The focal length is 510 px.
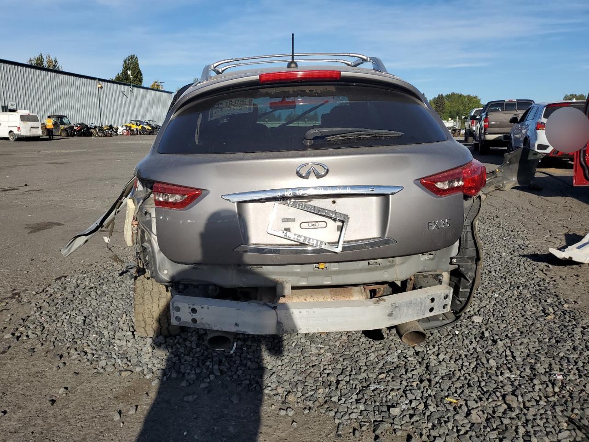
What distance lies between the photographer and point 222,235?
2.69 m

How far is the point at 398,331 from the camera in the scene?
3.17 metres

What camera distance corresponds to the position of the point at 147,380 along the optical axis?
3.12 m

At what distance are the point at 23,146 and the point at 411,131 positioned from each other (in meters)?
32.6

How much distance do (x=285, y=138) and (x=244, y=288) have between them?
901 mm

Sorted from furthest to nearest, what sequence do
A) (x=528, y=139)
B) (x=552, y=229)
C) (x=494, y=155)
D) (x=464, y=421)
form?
(x=494, y=155), (x=528, y=139), (x=552, y=229), (x=464, y=421)

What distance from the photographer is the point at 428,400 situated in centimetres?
285

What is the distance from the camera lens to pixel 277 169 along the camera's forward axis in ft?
8.63

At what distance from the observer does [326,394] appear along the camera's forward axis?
2.95 meters

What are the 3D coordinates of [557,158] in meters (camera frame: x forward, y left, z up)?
(12.51, -6.48, 1.55)

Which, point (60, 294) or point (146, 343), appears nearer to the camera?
point (146, 343)

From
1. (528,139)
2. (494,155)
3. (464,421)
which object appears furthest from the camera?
(494,155)

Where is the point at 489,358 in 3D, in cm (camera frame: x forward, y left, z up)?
(331, -127, -90)

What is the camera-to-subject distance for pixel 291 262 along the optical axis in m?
2.72

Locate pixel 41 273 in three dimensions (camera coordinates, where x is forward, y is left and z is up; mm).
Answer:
(5281, 2632, -544)

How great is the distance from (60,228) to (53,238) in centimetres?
70

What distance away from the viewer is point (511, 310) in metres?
4.08

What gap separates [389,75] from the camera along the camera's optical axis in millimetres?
3311

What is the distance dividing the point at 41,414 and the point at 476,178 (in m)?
2.77

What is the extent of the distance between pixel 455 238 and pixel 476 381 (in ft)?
2.91

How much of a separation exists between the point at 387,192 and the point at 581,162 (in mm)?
5658

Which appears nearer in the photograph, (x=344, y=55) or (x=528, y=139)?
(x=344, y=55)

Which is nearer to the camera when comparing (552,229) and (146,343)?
(146,343)
